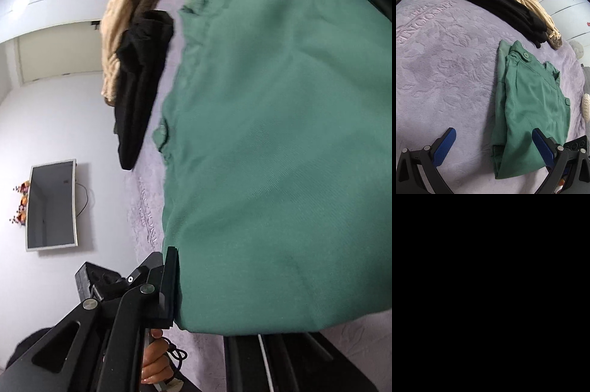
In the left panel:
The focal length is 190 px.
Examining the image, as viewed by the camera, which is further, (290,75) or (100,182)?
(100,182)

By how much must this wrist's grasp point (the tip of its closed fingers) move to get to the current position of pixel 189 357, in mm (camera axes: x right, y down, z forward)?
(1, 285, 143)

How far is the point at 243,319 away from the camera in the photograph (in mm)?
59

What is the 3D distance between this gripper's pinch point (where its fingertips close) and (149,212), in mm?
331

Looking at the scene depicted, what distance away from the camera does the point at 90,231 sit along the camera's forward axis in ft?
3.831

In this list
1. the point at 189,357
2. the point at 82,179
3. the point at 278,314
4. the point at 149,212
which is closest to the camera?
the point at 278,314

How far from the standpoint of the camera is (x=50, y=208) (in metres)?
1.047

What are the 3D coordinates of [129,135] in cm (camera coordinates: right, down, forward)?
(-17.1, -16.0, 44.5)

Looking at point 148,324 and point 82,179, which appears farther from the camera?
point 82,179

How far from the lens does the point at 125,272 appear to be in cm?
115.4

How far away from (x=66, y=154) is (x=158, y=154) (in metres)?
1.482

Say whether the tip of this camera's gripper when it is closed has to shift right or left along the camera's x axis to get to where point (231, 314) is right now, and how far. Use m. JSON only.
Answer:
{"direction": "right", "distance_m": 0.023}

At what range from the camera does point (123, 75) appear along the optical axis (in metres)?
0.442

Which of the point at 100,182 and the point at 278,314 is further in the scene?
the point at 100,182

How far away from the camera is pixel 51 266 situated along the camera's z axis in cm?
92.4

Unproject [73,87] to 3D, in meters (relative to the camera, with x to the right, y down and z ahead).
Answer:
(-1.489, -1.389, 1.652)

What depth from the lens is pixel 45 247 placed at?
916mm

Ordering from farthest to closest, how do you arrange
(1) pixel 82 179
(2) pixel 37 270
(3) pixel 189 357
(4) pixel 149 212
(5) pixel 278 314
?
(1) pixel 82 179
(2) pixel 37 270
(4) pixel 149 212
(3) pixel 189 357
(5) pixel 278 314

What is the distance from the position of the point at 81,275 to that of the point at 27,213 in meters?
1.310

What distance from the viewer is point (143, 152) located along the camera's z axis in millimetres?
452

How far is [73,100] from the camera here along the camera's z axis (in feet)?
5.157

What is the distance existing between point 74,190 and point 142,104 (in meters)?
1.148

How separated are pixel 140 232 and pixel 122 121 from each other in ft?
0.990

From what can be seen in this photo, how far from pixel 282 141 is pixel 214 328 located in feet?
0.298

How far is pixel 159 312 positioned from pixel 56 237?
133.5cm

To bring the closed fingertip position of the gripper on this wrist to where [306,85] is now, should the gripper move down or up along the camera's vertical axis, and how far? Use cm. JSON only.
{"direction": "up", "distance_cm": 9.6}

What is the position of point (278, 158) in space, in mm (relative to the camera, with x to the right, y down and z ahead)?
(40, -18, 82)
